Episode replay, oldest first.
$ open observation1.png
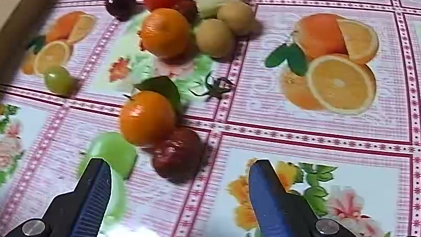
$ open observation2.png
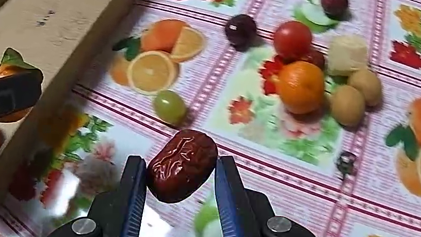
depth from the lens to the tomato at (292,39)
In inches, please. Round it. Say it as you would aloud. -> nine inches
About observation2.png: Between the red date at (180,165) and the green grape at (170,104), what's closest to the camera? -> the red date
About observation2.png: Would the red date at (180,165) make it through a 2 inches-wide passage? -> yes
